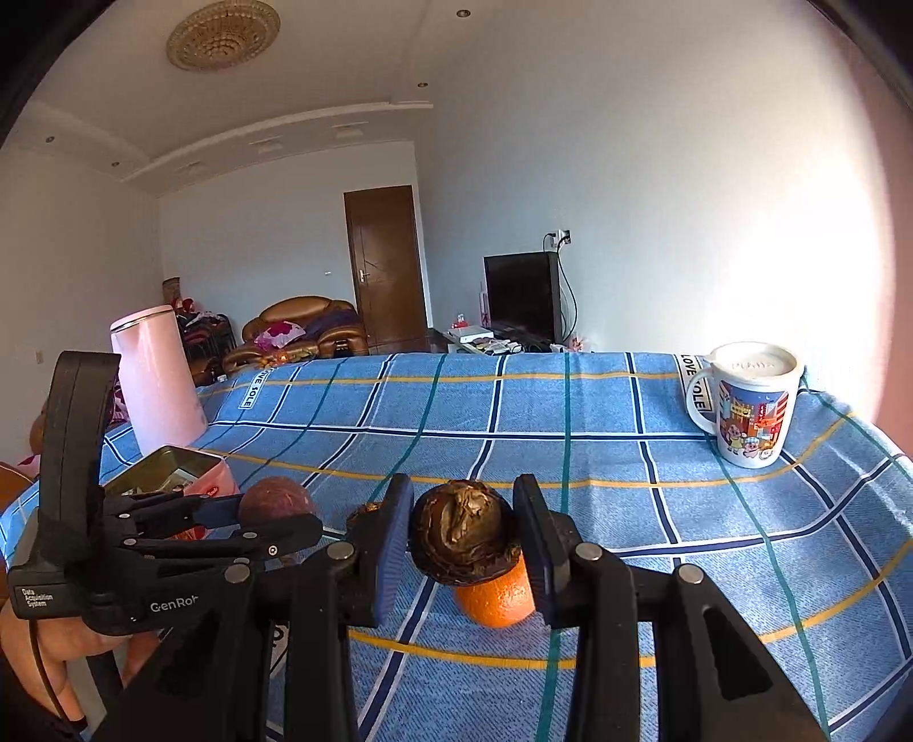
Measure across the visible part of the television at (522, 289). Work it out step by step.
Physical size ~ 46.7 cm
Edge pixels: (520, 253), (526, 341)
Size in the image = sqrt((526 - 520)**2 + (341 - 253)**2) = 88 px
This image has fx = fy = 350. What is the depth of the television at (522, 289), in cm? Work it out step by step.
Distance = focal length * physical size / size in the image = 350 * 46.7 / 88 = 185.7 cm
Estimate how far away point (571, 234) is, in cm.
151.2
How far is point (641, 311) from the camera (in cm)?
122.7
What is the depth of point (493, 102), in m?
1.753
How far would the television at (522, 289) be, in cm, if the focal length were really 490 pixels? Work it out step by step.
Distance = focal length * physical size / size in the image = 490 * 46.7 / 88 = 260.0 cm
